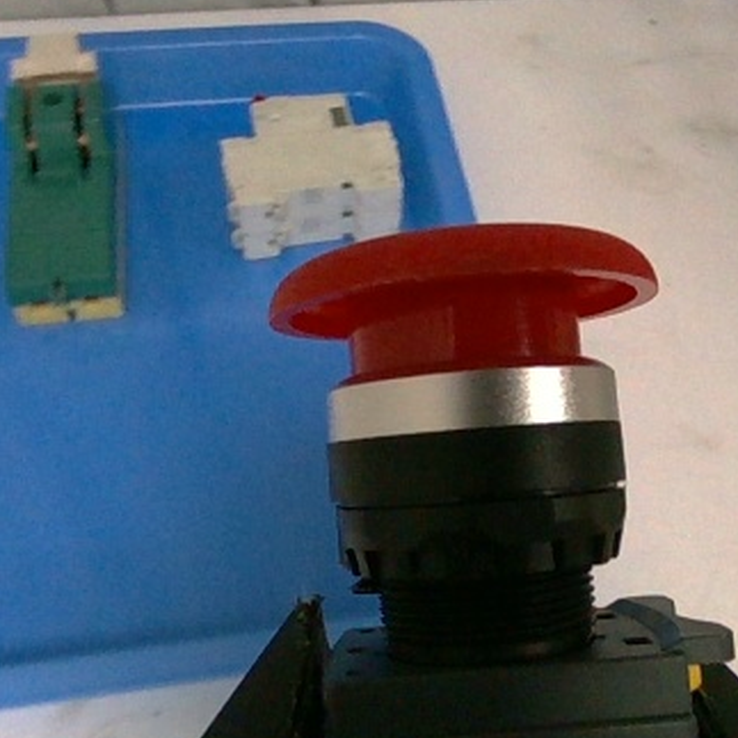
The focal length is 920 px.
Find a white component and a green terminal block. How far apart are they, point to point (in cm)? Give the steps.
White component: at (318, 177), depth ≈ 40.2 cm
Green terminal block: at (65, 245), depth ≈ 38.4 cm
Difference in the image plane ≈ 11.1 cm
Depth difference = 40.2 - 38.4 = 1.8 cm
Distance = sqrt(difference in the image plane^2 + depth difference^2) = sqrt(11.1^2 + 1.8^2) = 11.2 cm
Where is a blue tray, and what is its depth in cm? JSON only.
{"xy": [85, 508], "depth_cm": 35.4}
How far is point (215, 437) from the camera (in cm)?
37.3
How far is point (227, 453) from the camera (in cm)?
37.0
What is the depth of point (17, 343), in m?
0.391
